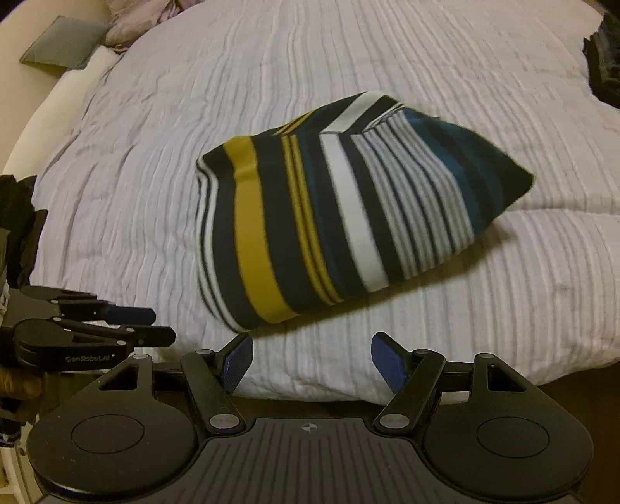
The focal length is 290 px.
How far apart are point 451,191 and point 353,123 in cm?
14.1

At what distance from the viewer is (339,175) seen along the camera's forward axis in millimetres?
247

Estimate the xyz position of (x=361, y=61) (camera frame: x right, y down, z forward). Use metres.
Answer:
(0.098, -0.342, 0.380)

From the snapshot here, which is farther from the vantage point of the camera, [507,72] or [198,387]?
[507,72]

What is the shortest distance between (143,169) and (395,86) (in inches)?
17.39

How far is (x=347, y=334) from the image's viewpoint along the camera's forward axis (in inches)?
10.64

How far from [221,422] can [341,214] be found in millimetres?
199

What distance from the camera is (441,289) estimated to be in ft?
0.811

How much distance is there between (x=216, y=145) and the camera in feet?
1.344

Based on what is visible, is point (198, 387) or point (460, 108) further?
point (460, 108)

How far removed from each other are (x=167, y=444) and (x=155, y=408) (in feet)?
0.044

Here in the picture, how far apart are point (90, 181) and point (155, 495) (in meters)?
0.686

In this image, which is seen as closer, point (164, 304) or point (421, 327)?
point (421, 327)

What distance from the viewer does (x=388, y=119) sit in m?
0.268

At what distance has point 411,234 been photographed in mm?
210

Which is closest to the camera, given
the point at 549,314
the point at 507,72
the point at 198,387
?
the point at 198,387

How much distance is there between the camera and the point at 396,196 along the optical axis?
21.9 centimetres

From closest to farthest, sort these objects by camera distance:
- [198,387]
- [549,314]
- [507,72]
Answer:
[198,387]
[549,314]
[507,72]

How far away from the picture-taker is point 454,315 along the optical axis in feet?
0.777

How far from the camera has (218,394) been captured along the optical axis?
69 millimetres

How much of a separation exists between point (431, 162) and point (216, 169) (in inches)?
8.97

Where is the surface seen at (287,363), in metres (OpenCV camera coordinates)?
(-0.014, 0.096, 0.288)

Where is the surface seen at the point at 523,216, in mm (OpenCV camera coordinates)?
(233, -57, 237)
